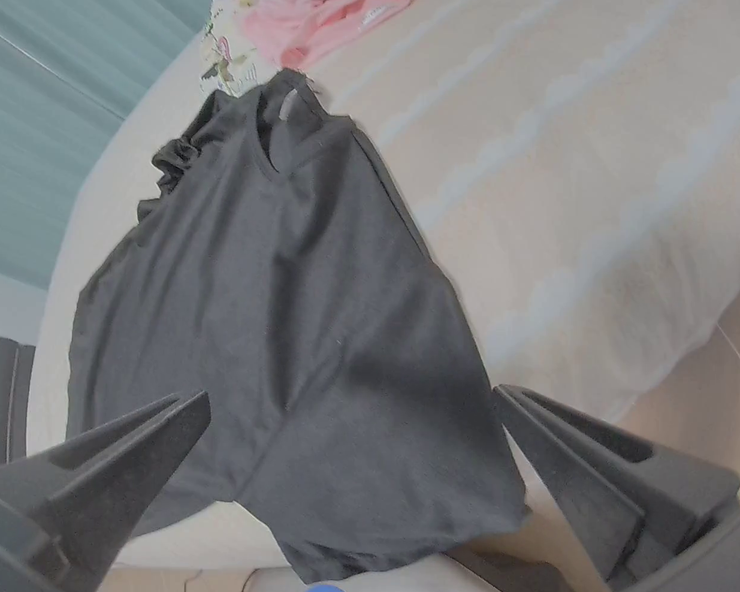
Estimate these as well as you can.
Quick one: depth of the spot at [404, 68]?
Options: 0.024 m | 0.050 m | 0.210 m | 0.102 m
0.210 m
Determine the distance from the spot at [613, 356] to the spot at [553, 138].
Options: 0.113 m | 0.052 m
0.113 m
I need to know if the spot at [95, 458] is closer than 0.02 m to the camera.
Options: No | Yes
No
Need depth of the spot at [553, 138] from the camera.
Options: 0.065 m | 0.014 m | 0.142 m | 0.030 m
0.142 m
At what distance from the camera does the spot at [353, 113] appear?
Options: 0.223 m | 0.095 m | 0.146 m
0.223 m
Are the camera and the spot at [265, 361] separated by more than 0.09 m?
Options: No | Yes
Yes
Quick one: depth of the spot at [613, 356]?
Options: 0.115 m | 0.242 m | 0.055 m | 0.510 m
0.115 m
